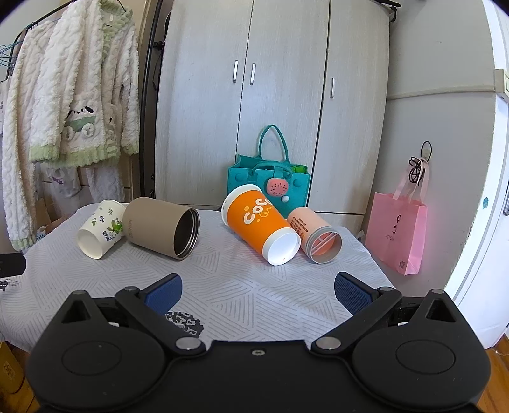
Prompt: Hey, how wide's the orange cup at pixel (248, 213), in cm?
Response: around 6.7 centimetres

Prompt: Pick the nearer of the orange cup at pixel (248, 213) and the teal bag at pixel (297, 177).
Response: the orange cup

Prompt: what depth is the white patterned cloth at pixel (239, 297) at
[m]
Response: around 0.268 metres

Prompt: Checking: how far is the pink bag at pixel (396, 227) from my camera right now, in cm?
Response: around 80.7 centimetres

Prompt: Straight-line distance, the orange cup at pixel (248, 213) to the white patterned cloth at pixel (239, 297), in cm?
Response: around 13.9 centimetres

